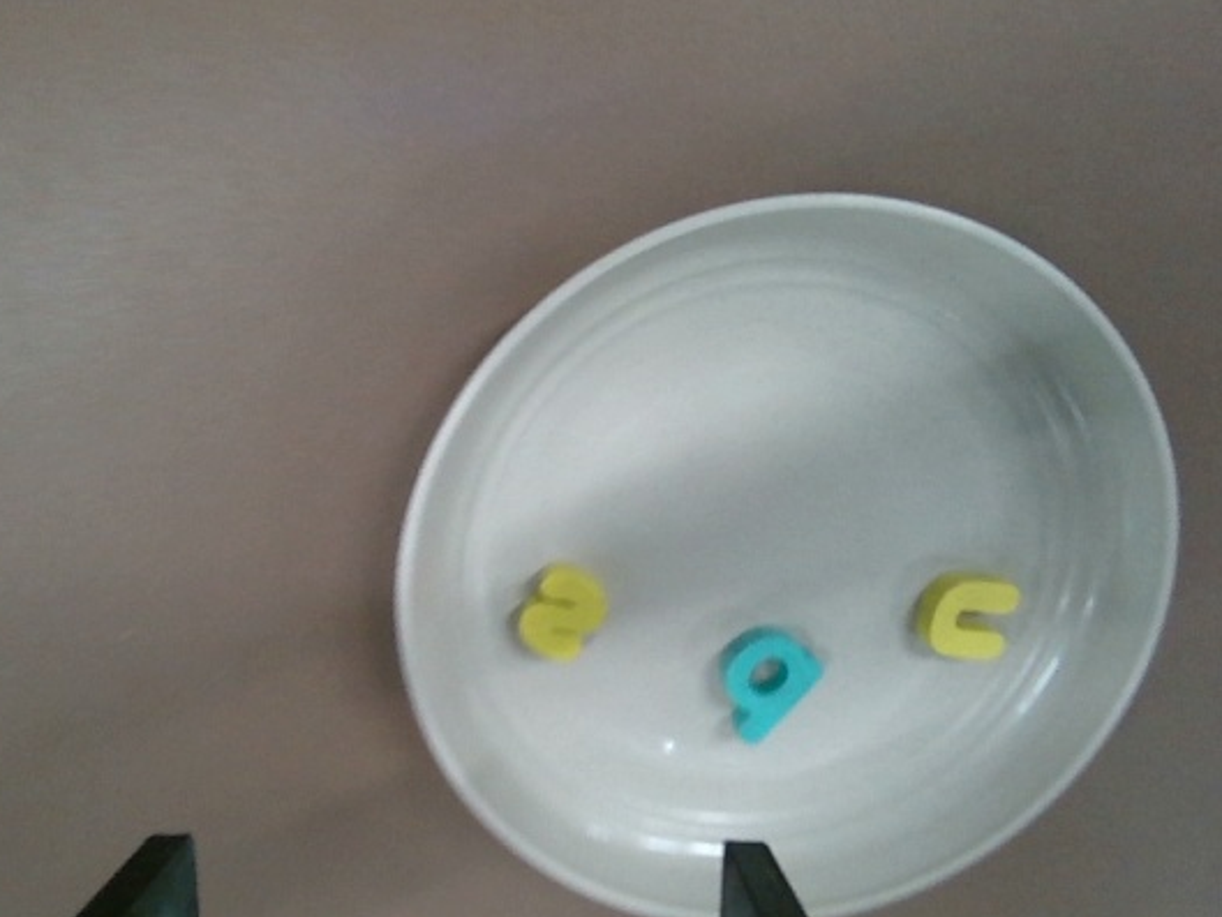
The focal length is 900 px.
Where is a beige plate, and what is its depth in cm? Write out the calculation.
Pixel: (798, 280)
Edge pixels: (395, 580), (1177, 538)
Span in pixels = √((1177 - 395)² + (580 - 538)²) = 783 px
Real span ≈ 19.5 cm
Depth = focal length · real span / span in pixels = 900 · 19.5 / 783 = 22.4 cm
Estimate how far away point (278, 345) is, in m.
0.225
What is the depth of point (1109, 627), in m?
0.238
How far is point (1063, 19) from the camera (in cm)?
20.8
